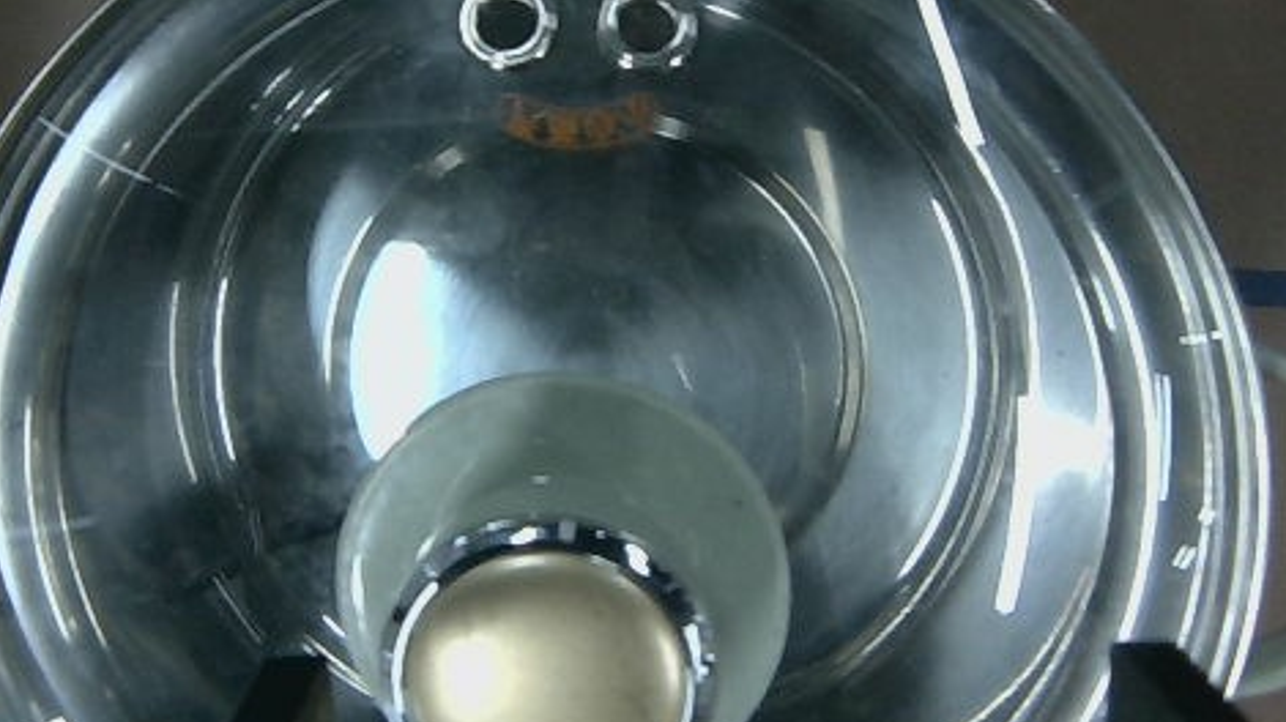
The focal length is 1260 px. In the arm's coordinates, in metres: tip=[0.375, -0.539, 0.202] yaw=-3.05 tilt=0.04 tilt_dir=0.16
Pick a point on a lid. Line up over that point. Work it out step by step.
Lid: at (638, 105)
Where the gripper would land: (710, 654)
Error right in the picture: about -0.012 m
Error up in the picture: about 0.071 m
Picture right, in the arm's axes = (cos(yaw), sin(yaw)) = (cos(-3.05), sin(-3.05)) = (-0.996, -0.091)
Picture up, in the arm's axes = (-sin(yaw), cos(yaw)) = (0.091, -0.996)
Move = error right * picture right + error up * picture up = -0.012 * (-0.996, -0.091) + 0.071 * (0.091, -0.996) = (0.018, -0.070) m
Goal = tip + move = (0.375, -0.539) + (0.018, -0.070) = (0.393, -0.609) m
Length of the move = sqrt(0.018^2 + (-0.070)^2) = 0.072 m
Lined up already (within 0.02 m)? 0.072 >= 0.02, so no
